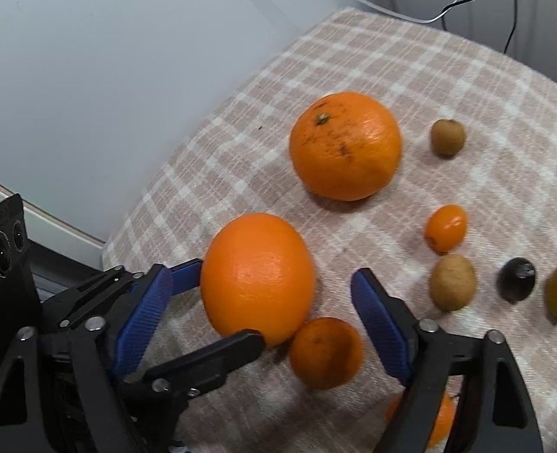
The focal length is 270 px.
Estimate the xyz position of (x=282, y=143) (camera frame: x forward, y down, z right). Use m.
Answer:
(0.218, -0.070, 0.004)

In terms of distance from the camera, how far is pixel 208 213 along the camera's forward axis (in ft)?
0.715

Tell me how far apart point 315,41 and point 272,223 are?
0.251m

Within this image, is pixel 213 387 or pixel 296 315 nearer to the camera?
pixel 213 387

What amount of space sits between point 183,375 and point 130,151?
0.254 m

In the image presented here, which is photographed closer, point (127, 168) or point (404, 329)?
point (404, 329)

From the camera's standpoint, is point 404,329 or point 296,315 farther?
point 296,315

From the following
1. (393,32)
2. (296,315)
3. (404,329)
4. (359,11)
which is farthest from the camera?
(359,11)

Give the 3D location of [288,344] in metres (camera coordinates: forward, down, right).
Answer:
(0.151, 0.071, 0.007)

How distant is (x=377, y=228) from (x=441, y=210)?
4.2 cm

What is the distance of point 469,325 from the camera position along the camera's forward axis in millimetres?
113

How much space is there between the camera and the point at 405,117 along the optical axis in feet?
0.583

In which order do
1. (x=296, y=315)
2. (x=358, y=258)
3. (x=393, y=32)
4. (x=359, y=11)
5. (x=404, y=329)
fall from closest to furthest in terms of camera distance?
(x=404, y=329) → (x=296, y=315) → (x=358, y=258) → (x=393, y=32) → (x=359, y=11)

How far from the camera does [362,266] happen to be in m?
0.153

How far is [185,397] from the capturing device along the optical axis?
0.279ft

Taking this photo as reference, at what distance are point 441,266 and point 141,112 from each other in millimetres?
294

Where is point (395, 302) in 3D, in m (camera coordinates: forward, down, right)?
(0.089, 0.028, 0.043)

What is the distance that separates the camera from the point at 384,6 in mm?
324

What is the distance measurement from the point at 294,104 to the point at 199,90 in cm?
11.3

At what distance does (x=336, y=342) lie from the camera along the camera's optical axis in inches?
4.60

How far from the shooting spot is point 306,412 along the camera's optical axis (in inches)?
5.04

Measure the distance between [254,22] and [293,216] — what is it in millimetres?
236

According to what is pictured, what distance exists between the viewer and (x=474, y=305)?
116mm
